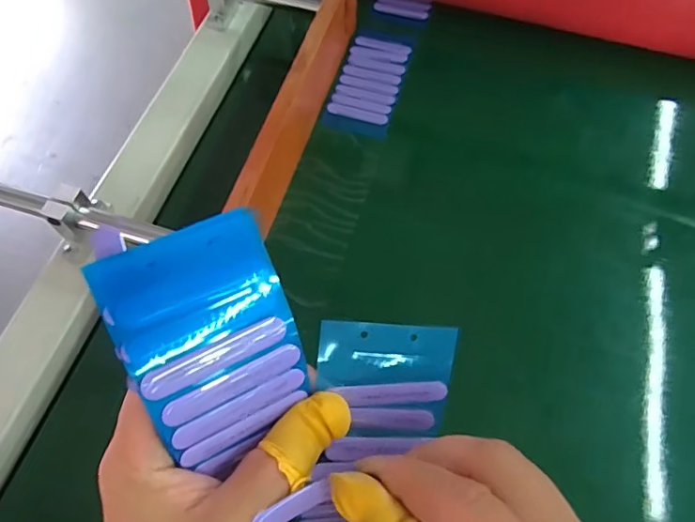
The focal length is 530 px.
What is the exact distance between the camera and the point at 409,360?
21.3 cm

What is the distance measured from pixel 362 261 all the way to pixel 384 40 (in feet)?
1.10

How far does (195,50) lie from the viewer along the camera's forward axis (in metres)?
0.45

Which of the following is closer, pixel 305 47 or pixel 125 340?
pixel 125 340

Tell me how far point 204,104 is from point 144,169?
0.08 m

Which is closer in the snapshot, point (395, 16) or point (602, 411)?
point (395, 16)

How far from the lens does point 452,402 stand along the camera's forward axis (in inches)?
27.14

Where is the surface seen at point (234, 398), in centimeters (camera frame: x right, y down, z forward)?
(-4.1, 4.9, 18.9)

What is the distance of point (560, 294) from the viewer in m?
0.63

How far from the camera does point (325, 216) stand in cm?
39.8

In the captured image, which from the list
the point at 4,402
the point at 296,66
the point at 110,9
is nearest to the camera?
the point at 4,402

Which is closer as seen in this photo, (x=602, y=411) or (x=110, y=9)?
(x=602, y=411)

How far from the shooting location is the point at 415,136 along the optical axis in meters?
0.71

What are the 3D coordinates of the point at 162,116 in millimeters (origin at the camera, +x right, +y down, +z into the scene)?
(-149, -116, 424)

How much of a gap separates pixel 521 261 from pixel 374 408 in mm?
491

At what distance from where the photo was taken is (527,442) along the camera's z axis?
62.4 centimetres

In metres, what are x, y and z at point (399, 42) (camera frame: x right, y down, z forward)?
(0.047, -0.198, 0.478)

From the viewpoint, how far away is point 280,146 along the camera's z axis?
36.3cm

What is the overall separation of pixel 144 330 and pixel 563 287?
0.56m

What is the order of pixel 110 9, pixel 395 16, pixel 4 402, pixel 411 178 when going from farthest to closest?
pixel 110 9
pixel 411 178
pixel 395 16
pixel 4 402

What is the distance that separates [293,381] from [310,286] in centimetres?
18.0

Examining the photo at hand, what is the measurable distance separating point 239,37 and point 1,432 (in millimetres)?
360

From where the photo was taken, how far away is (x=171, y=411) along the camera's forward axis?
176 mm
